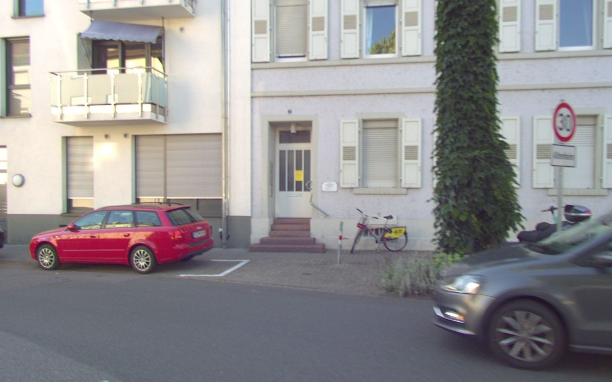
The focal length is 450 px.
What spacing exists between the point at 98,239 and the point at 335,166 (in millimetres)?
6238

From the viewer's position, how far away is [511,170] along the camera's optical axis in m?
7.43

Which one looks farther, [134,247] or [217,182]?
[217,182]

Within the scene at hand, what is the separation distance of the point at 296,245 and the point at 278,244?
1.76 feet

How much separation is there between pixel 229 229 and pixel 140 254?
3693 mm

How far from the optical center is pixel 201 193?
13.6 m

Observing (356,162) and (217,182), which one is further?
(217,182)

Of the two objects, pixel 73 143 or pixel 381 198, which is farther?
pixel 73 143

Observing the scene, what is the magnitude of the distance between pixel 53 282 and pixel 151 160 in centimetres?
516

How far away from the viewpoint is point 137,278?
385 inches

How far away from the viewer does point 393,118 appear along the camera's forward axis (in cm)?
1248

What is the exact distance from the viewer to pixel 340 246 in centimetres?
1025

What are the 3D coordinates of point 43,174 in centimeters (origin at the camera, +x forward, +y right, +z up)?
(1438, -816, 50)

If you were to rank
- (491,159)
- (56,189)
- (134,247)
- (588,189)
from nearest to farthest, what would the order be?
(491,159), (134,247), (588,189), (56,189)

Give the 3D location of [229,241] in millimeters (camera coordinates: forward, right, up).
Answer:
(13165, -2203, -1436)

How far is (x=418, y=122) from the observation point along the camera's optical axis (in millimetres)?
12330

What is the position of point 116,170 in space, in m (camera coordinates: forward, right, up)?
(13.88, -5.72, 0.61)

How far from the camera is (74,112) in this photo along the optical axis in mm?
14188

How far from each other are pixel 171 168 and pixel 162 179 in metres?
0.41

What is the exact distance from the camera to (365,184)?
12.7 m

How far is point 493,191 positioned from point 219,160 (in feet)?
27.7

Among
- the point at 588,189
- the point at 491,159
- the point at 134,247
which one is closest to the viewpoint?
the point at 491,159

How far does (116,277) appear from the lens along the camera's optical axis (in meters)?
10.2
